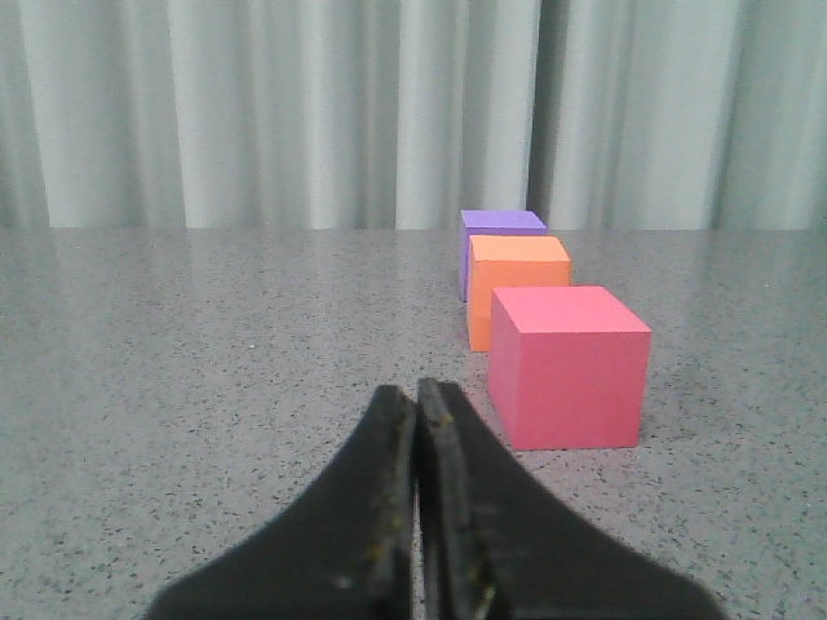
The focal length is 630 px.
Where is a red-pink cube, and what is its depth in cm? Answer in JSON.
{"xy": [570, 348], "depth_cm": 28.5}
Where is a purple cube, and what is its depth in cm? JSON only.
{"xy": [474, 222], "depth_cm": 49.0}
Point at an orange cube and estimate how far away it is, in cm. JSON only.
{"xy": [504, 261], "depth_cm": 38.6}
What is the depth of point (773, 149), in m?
0.737
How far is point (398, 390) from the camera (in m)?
0.113
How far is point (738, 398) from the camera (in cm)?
35.1
